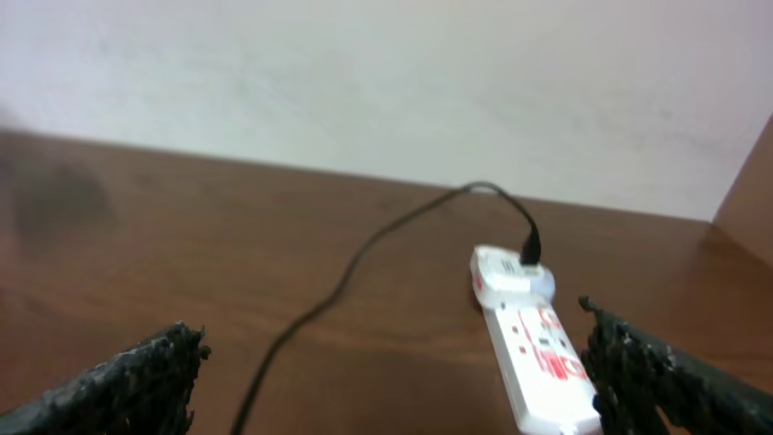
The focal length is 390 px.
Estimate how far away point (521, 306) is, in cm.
35.0
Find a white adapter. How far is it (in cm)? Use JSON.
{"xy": [551, 392], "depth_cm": 28.4}
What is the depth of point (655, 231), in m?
0.589
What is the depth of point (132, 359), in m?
0.074
